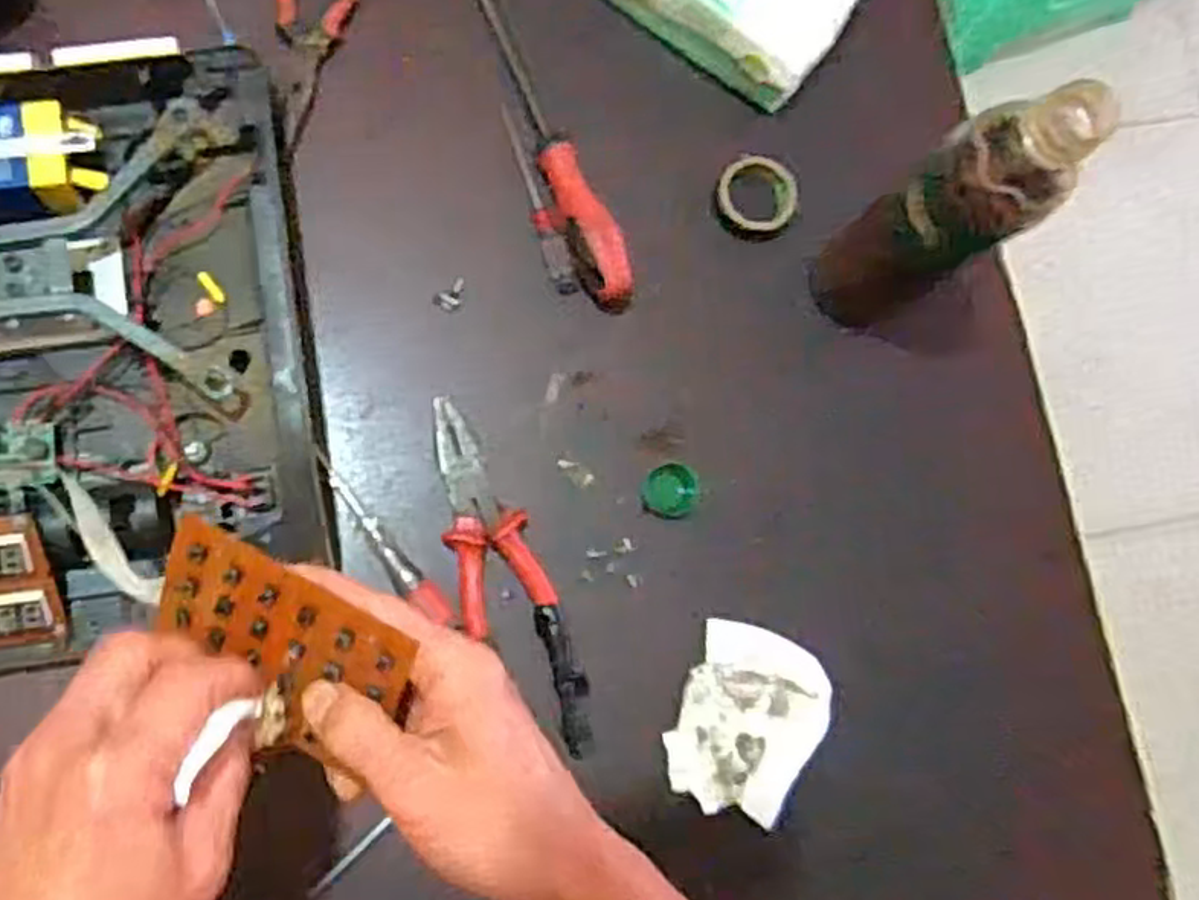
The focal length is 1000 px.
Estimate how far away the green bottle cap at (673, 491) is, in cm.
59.1
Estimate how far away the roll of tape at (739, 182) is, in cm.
61.8
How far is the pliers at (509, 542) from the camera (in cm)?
56.6
